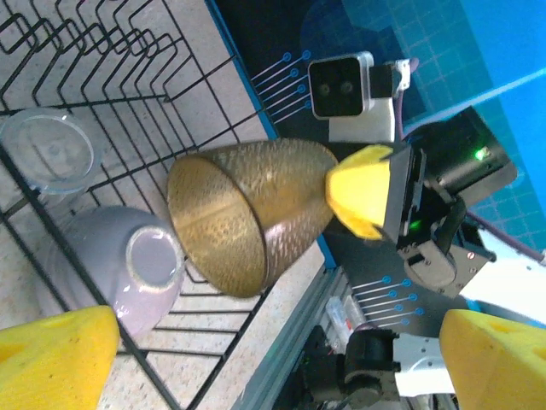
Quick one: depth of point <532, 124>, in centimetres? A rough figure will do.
roughly 57 centimetres
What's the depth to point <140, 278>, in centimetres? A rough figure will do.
roughly 24 centimetres
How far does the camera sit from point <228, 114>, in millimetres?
roughly 599 millimetres
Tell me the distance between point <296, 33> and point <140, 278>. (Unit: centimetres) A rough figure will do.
roughly 62 centimetres
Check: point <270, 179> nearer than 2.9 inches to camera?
no
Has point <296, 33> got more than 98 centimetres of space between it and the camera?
no
